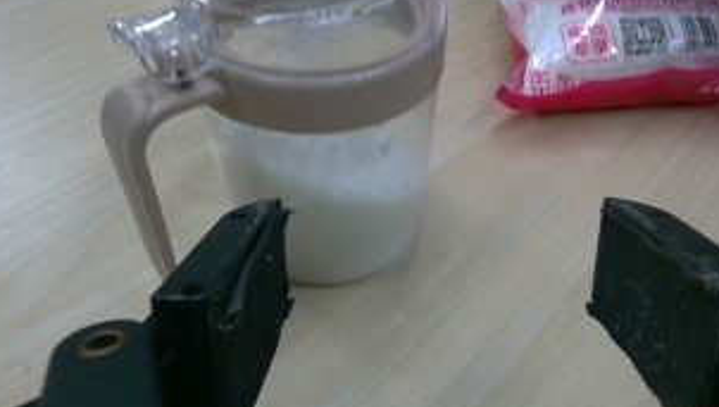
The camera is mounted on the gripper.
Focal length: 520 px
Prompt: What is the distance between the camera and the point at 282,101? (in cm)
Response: 13 centimeters.

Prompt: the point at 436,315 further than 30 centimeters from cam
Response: No.

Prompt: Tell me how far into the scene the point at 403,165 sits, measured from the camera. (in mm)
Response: 164 millimeters.

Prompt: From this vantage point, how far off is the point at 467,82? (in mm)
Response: 291 millimeters.

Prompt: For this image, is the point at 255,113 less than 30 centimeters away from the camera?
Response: Yes.

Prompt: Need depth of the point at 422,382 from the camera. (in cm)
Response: 17 centimeters.

